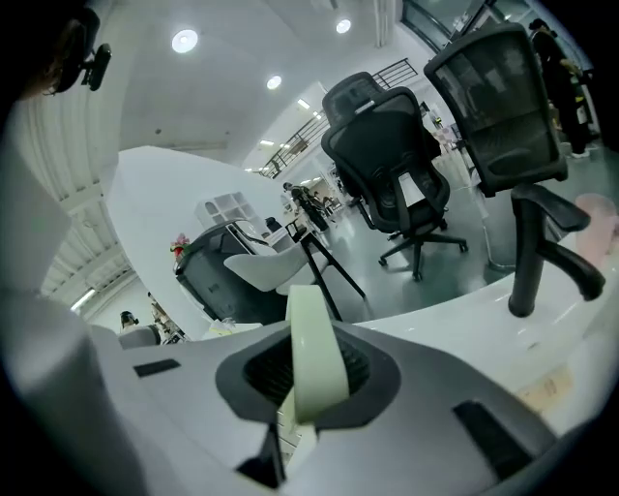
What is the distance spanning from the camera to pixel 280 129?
5061mm

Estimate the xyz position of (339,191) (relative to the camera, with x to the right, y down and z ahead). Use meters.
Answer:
(0.963, -2.054, 5.126)

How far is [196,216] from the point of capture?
200.1cm

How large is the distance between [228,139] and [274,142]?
203.9cm

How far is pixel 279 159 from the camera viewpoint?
5703 millimetres

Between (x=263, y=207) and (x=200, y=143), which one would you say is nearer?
(x=263, y=207)

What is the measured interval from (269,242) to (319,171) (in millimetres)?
4025

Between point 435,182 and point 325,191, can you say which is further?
point 325,191

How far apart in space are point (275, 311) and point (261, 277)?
446mm

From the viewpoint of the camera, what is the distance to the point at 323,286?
2.493 feet

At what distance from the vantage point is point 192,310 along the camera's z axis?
941 millimetres

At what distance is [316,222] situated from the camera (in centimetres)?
405.9

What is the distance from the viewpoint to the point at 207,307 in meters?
1.069

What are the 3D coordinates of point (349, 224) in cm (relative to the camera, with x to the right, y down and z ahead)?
(74.8, -47.8, 297.0)

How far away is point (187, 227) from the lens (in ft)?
5.965

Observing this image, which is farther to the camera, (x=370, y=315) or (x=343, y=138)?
(x=370, y=315)

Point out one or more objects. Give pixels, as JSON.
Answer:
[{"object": "dish", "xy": [313, 355]}]

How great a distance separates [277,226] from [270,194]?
3.576 ft
